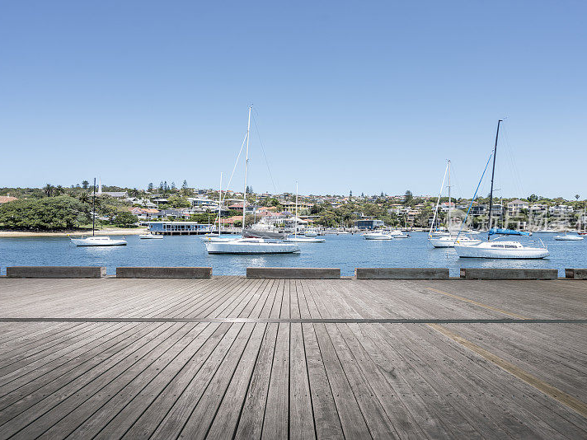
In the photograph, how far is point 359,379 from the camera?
10.2ft

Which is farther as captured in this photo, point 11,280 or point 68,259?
point 68,259

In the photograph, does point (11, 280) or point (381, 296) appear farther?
point (11, 280)

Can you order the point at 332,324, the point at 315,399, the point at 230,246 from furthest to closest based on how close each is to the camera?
the point at 230,246
the point at 332,324
the point at 315,399

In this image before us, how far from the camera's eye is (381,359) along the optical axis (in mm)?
3596

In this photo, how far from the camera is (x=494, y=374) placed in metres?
3.23

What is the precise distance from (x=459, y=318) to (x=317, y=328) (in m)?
2.20

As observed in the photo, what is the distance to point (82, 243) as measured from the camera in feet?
195

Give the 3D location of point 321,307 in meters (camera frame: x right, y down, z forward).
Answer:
(0.48, 1.47, 6.14)

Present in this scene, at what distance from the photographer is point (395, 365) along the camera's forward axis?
3.44 m

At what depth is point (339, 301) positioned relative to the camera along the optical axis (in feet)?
22.2

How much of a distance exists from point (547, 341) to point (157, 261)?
4172cm

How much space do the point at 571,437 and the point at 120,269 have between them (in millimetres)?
9753

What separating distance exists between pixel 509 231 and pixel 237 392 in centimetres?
7197

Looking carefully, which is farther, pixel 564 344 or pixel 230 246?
pixel 230 246

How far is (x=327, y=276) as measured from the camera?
9743mm

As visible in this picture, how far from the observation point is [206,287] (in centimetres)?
840

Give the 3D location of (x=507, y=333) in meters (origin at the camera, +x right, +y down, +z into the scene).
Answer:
(2.70, 1.44, 4.60)

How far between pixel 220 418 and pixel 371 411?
103 cm

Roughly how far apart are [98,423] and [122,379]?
2.45ft

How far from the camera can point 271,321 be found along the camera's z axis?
202 inches

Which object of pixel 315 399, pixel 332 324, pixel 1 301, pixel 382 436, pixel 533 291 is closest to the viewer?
pixel 382 436

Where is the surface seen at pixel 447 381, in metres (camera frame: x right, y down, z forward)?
(1.28, 1.36, 3.05)
